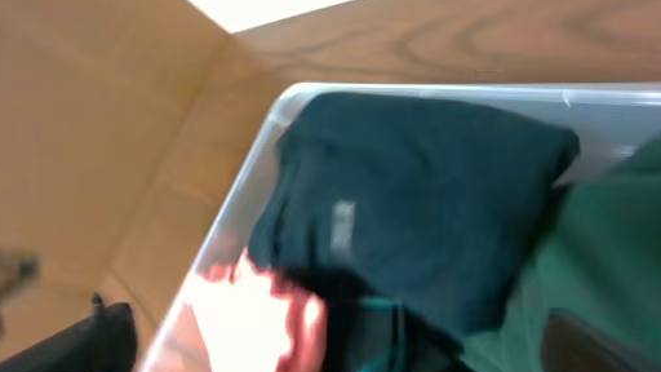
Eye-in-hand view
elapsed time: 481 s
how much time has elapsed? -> 481 s
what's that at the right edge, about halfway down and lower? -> green fabric, maybe a garment
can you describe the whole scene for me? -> a clear plastic container sits on a brown wood-grain surface, with dark, green, and red and white items inside that mostly look like cloth. the view is tilted and quite blurry, and dark gripper tips poke in near the bottom corners. there's a tan panelled area on the left and a bright patch at the top.
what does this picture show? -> a blurry close-up of folded or bunched-up fabric items, mostly dark and green, in a clear plastic bin on a wooden surface.
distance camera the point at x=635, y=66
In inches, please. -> approximately 11.8 inches
